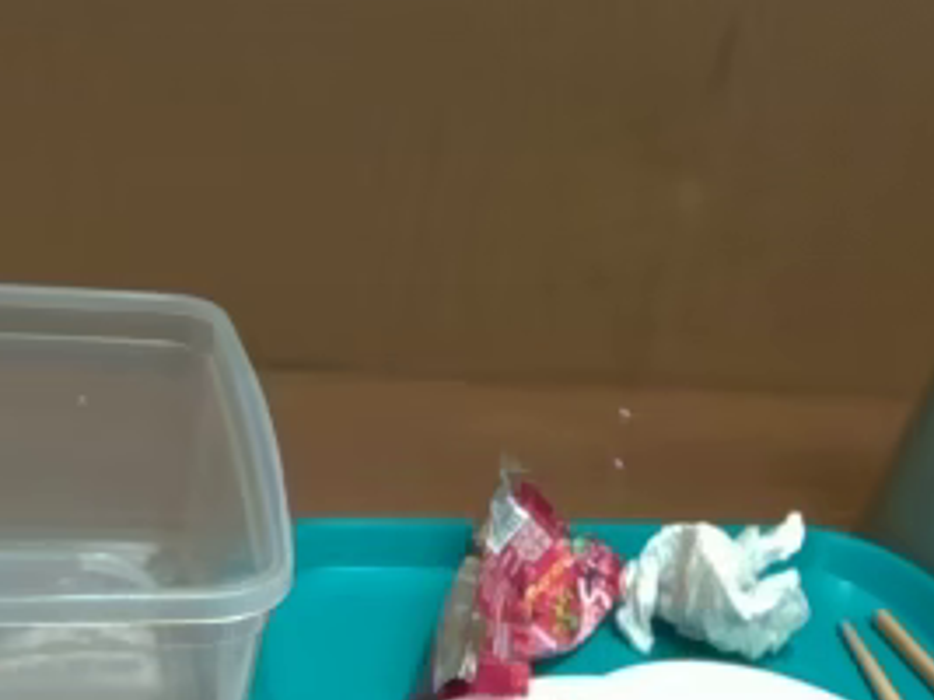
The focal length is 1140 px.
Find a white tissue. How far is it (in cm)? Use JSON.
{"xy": [697, 582], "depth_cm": 41.2}
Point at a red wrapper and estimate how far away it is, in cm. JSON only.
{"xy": [536, 582], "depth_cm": 42.3}
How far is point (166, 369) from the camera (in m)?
0.40
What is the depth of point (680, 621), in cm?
42.4
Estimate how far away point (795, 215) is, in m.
0.64
